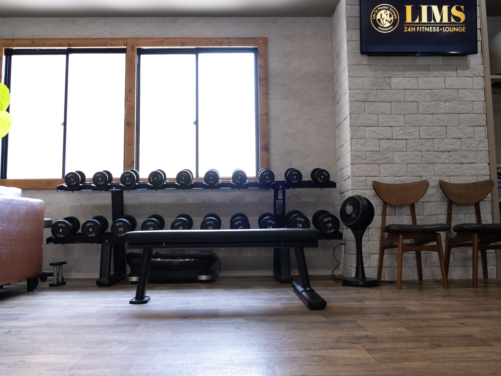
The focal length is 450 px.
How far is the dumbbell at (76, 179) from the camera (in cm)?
384.4
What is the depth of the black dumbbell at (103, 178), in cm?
385.0
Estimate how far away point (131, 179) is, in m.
3.795
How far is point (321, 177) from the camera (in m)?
3.852
